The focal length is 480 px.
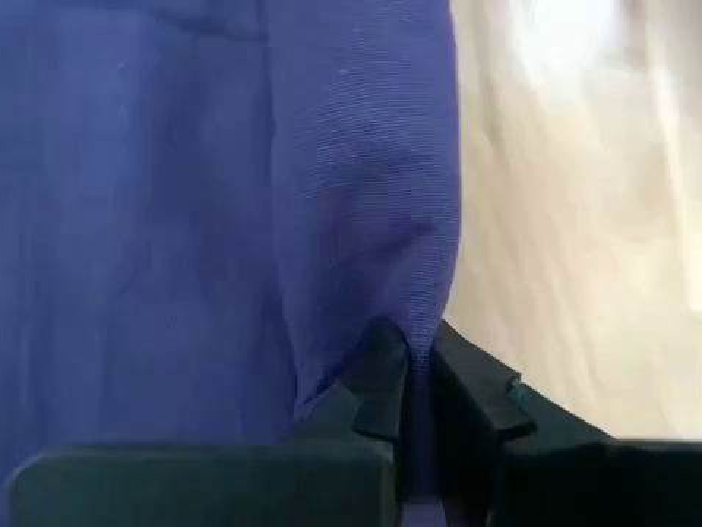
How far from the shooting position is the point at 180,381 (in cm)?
11.0

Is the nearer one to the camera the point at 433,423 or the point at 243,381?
the point at 433,423

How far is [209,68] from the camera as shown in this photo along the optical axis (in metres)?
0.118

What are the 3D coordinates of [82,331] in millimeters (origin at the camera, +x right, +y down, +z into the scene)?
(-60, 15, 107)

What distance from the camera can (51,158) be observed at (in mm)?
107

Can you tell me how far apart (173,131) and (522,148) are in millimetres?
99

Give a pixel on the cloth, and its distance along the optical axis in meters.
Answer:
(420, 347), 0.094 meters

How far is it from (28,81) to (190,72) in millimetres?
34

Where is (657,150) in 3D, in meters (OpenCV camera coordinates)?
(0.106, -0.039, 0.159)

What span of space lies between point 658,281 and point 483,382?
11.7 cm

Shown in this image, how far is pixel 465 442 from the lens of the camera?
0.073 meters

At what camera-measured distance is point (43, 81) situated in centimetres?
10.7

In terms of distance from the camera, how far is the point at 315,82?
0.372ft

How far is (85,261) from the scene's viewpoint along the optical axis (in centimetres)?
10.8

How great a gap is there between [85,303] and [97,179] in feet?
0.093

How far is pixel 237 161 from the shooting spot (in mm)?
118

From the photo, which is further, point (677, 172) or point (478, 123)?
point (677, 172)

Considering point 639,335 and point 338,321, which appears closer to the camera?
point 338,321
